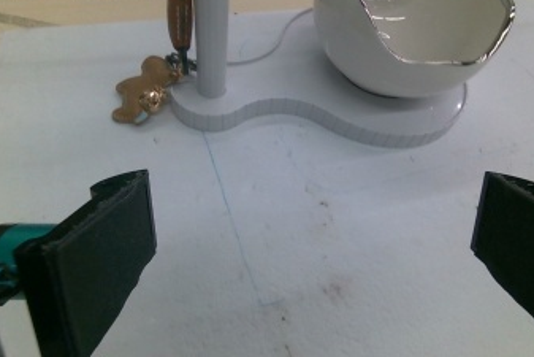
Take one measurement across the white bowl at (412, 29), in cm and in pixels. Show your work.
True size ≈ 12.2 cm
Edges: (319, 36), (504, 36)
Size in the image = 504 - 319 = 185 px
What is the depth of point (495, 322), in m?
0.197
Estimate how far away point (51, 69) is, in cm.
25.2
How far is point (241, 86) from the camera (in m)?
0.253
